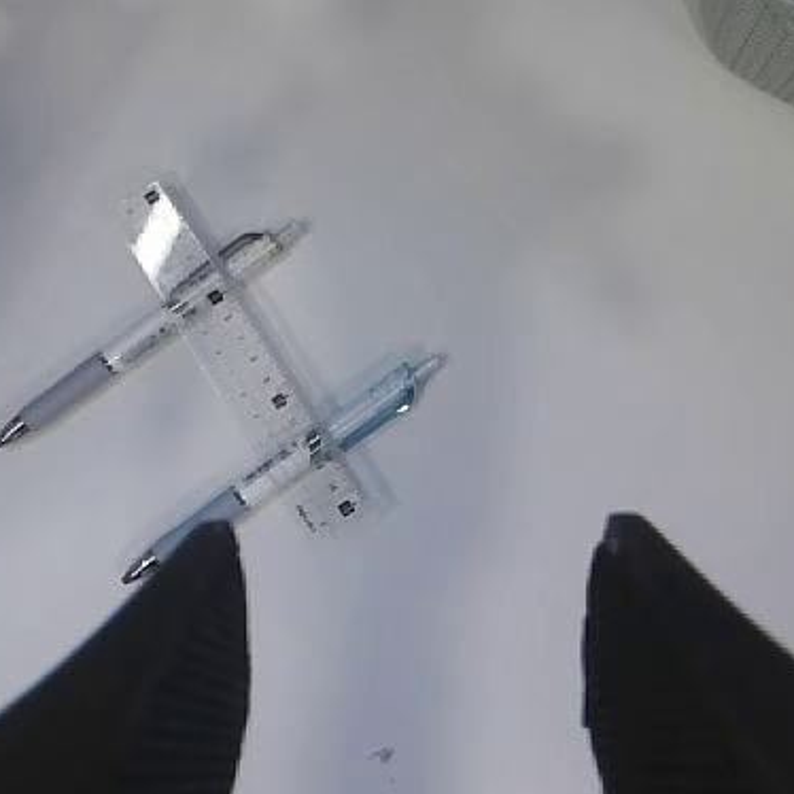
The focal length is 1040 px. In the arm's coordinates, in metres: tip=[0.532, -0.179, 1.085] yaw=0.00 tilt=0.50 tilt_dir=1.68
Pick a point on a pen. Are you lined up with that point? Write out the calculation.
Pen: pixel (398, 391)
Spot straight below the gripper: (438, 441)
Offset right in the image ≈ -0.016 m
Offset up in the image ≈ 0.020 m
Image right, in the arm's axes = (cos(yaw), sin(yaw)) = (cos(0.00), sin(0.00)) = (1.000, 0.000)
Image up, in the arm's axes = (-sin(yaw), cos(yaw)) = (0.000, 1.000)
Move = offset right × image right + offset up × image up = -0.016 × (1.000, 0.000) + 0.020 × (0.000, 1.000) = (-0.016, 0.020) m
New position = tip + move = (0.532, -0.179) + (-0.016, 0.020) = (0.516, -0.159) m
Distance to move = √((-0.016)² + 0.020²) = 0.026 m
Lined up (within 0.02 m)? 0.026 ≥ 0.02, so no
